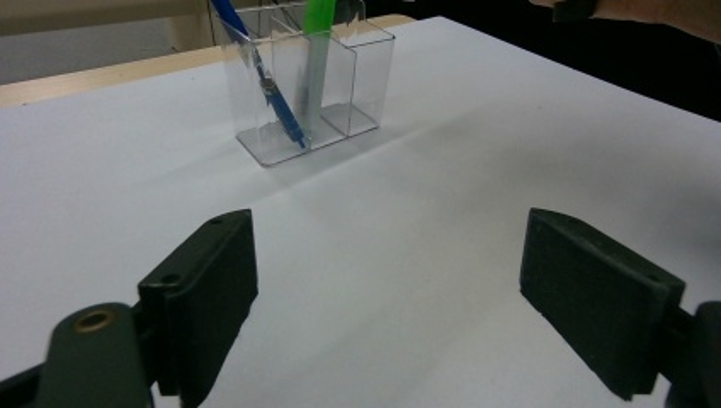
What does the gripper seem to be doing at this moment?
The gripper is open and empty above the table, so it may be getting ready to pick something up.

Let me know the depth of the organizer at pixel (361, 89). Report lengths in mm. Return JSON.
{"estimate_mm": 313}

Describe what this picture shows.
An open gripper with two dark jaws faces a white table holding a clear plastic organizer with blue and green items in it, while part of a person's arm shows at the top right.

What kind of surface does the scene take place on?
It is a plain white tabletop with a light wood edge visible at the back.

